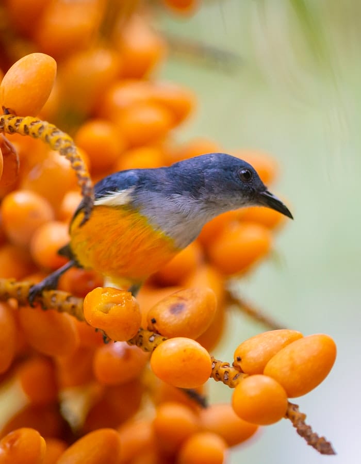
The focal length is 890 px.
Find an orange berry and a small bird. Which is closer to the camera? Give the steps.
Orange berry: at (302, 364), depth ≈ 20.0 cm
Small bird: at (157, 217), depth ≈ 23.4 cm
Compare the depths: 20.0 < 23.4
Answer: orange berry
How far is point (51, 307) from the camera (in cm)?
23.9
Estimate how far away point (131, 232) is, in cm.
22.9
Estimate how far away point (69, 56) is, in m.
0.313
